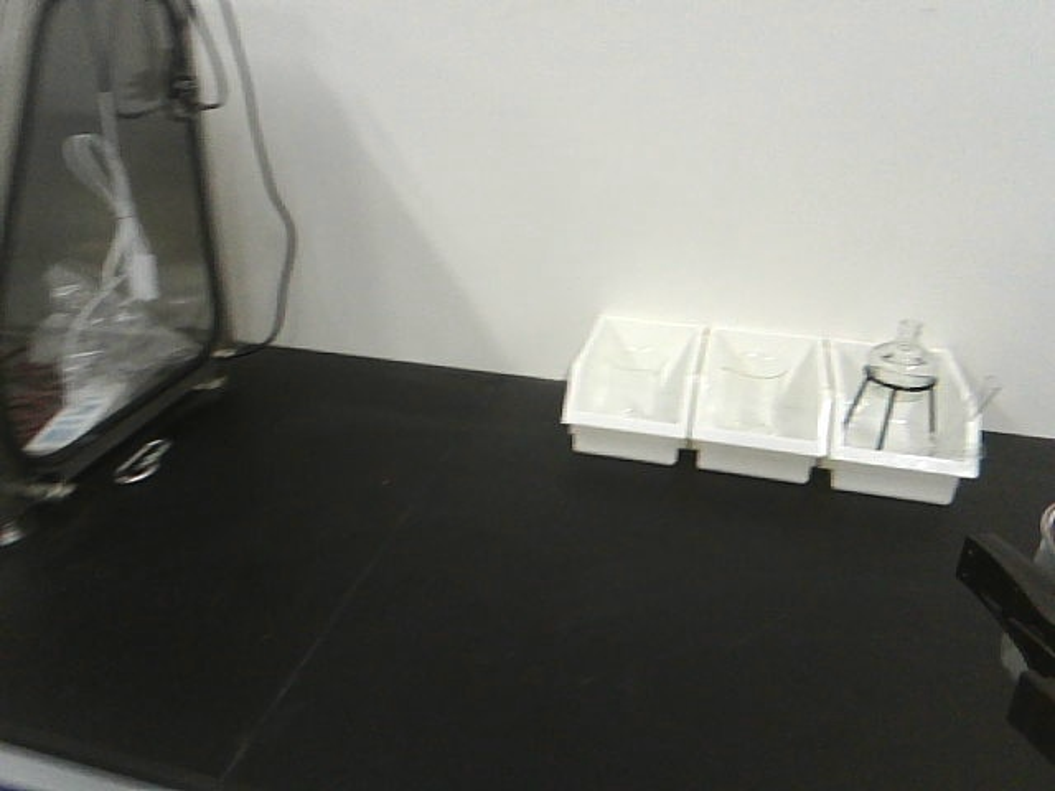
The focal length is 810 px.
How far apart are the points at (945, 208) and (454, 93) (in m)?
0.690
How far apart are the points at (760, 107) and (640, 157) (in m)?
0.170
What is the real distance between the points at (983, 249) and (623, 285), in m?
0.475
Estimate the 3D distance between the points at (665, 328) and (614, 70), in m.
0.369
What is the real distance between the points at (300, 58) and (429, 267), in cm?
37.1
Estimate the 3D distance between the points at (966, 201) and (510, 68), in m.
0.631
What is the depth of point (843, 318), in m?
1.144
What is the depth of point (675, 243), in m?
1.166
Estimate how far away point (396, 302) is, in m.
1.350
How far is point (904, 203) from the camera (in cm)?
105.9
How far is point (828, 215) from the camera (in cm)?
109.8
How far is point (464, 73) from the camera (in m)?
1.167
